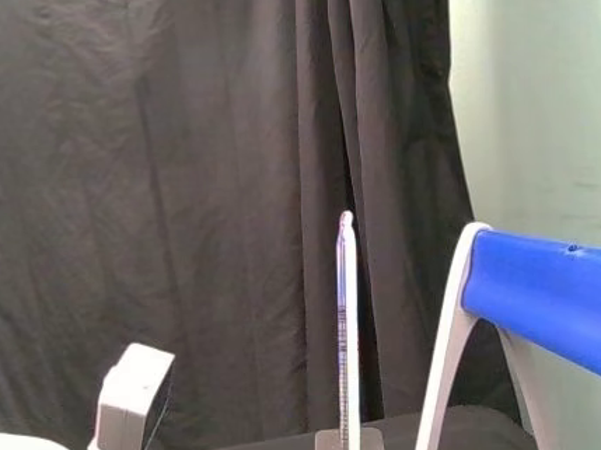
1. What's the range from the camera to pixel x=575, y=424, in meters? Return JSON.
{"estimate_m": 1.012}
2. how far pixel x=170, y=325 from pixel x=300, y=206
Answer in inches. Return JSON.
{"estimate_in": 17.6}
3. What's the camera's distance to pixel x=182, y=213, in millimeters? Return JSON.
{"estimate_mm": 1237}
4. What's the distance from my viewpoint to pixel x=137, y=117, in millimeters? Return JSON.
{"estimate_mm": 1240}
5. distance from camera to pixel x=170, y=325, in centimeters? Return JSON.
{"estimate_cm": 127.2}
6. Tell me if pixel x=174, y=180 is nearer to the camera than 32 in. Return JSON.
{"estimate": false}
